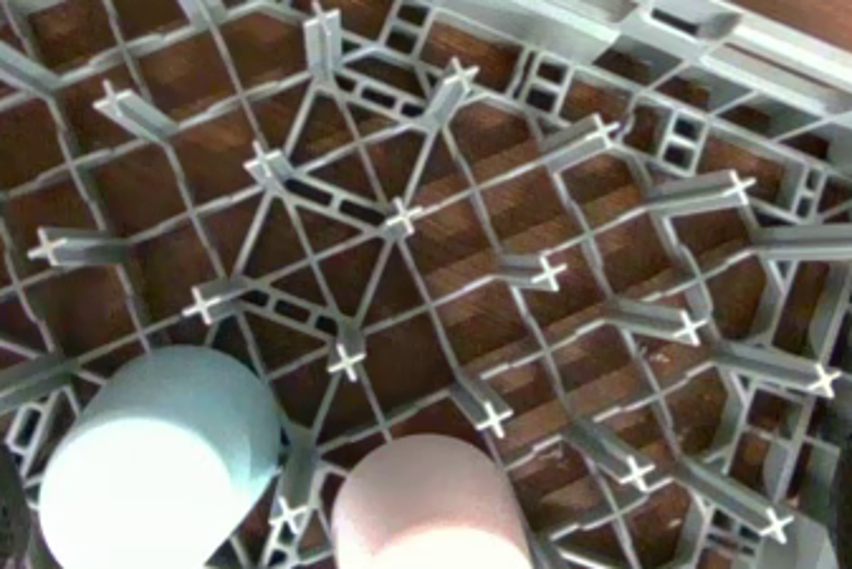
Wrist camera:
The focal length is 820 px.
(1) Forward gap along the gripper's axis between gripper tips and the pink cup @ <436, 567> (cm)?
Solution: 10.7
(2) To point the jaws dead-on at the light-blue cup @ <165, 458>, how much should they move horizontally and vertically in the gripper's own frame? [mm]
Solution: left 82 / down 110
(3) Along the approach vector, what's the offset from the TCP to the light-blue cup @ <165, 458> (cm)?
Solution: 11.8
